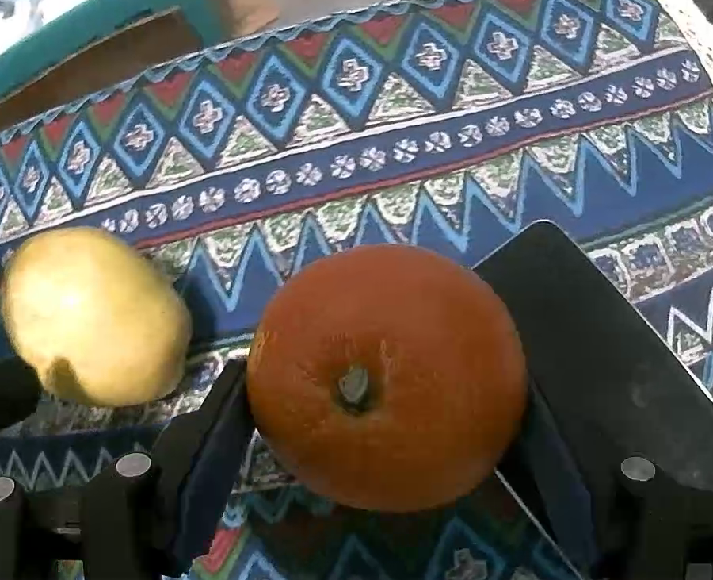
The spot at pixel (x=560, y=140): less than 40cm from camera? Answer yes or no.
Yes
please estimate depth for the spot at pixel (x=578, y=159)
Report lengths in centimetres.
About 18.4cm
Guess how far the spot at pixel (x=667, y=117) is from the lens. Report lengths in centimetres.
About 17.5cm
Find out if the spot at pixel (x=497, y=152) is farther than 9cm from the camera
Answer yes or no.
Yes
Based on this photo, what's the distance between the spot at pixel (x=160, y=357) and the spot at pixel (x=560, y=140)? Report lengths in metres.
About 0.180m
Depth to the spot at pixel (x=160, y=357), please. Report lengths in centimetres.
About 16.2cm
